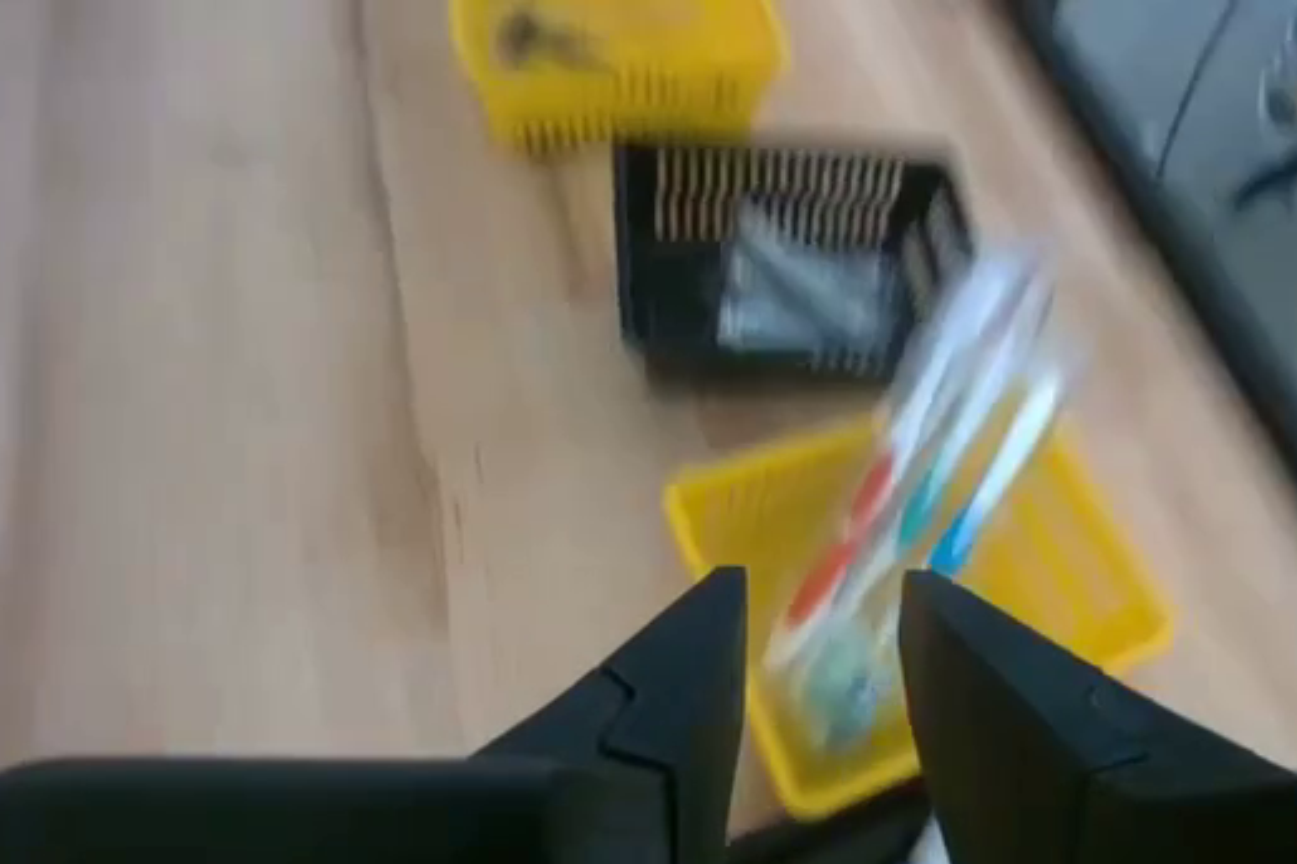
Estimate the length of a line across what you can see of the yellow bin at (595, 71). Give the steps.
Real size ≈ 14.0 cm
Edge pixels: (469, 75), (774, 75)
Apparent size = 774 - 469 = 305 px
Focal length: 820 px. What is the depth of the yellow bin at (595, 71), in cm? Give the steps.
Depth = focal length · real size / apparent size = 820 · 14.0 / 305 = 37.6 cm
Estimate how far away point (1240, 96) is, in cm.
182.5
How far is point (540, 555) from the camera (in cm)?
31.3
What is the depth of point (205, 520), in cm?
29.5
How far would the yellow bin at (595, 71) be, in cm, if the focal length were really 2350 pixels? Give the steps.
Depth = focal length · real size / apparent size = 2350 · 14.0 / 305 = 107.9 cm
